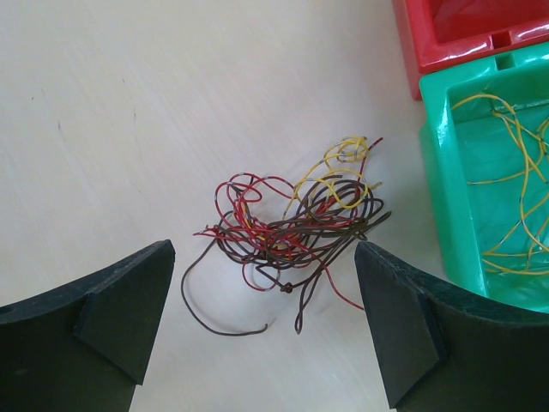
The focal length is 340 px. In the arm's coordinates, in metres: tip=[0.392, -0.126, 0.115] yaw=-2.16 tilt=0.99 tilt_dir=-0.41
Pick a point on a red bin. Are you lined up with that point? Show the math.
Red bin: at (444, 33)
Going straight down, the gripper lands at: (297, 244)
Offset right in the image ≈ 0.098 m
Offset up in the image ≈ 0.138 m
Image right, in the arm's axes = (cos(yaw), sin(yaw)) = (cos(-2.16), sin(-2.16)) = (-0.556, -0.831)
Image up, in the arm's axes = (-sin(yaw), cos(yaw)) = (0.831, -0.556)
Move = offset right × image right + offset up × image up = 0.098 × (-0.556, -0.831) + 0.138 × (0.831, -0.556) = (0.060, -0.158) m
Target = tip + move = (0.392, -0.126) + (0.060, -0.158) = (0.452, -0.284) m
Length of the move = √(0.060² + (-0.158)²) = 0.169 m
Lined up (within 0.02 m)? 0.169 ≥ 0.02, so no
